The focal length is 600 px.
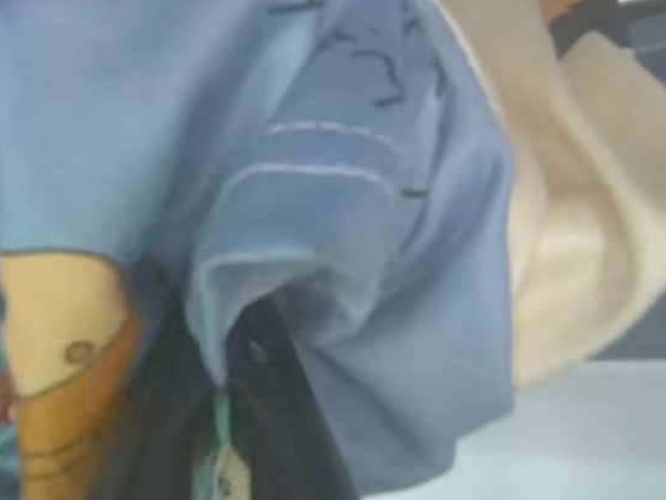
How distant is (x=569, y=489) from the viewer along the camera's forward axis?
161mm

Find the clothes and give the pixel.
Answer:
(140, 95)

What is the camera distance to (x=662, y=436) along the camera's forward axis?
0.139 m

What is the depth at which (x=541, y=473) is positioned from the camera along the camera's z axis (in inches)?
6.37

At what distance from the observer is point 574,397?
5.24 inches

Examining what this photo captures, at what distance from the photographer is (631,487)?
15.6cm
